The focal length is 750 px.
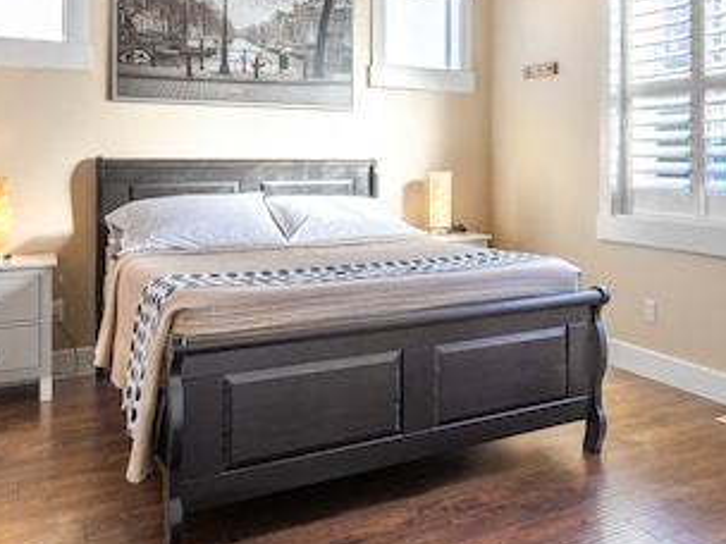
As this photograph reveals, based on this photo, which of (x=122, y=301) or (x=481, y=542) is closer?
(x=481, y=542)

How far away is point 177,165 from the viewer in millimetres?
4306

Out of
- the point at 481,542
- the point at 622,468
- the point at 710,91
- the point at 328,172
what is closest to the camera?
the point at 481,542

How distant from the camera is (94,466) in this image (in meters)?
3.12

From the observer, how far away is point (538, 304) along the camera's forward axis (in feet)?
9.35

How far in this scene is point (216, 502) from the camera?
245cm

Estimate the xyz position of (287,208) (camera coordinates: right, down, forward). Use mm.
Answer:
(-386, -354, 4036)

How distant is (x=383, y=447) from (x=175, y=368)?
2.50 ft

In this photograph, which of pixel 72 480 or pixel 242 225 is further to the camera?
pixel 242 225

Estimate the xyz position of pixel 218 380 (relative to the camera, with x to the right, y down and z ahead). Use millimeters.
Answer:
(-420, 308, 2384)

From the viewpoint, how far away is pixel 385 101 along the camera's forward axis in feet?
15.9

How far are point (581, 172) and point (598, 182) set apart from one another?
17 centimetres

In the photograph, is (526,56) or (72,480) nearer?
(72,480)

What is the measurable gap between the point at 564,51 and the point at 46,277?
3.12 m

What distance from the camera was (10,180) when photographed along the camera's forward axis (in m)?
4.05

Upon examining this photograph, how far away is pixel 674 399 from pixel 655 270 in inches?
27.0

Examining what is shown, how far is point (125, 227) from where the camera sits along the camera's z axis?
3.85 m

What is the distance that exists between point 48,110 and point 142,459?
2395 mm

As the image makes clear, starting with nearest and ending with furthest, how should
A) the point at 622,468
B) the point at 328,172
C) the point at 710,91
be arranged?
1. the point at 622,468
2. the point at 710,91
3. the point at 328,172

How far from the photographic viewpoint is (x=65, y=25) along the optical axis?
4.05m

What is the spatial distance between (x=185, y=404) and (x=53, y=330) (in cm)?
215

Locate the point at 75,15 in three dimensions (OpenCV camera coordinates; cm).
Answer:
(-153, -139, 405)

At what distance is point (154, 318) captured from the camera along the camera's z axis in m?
2.56
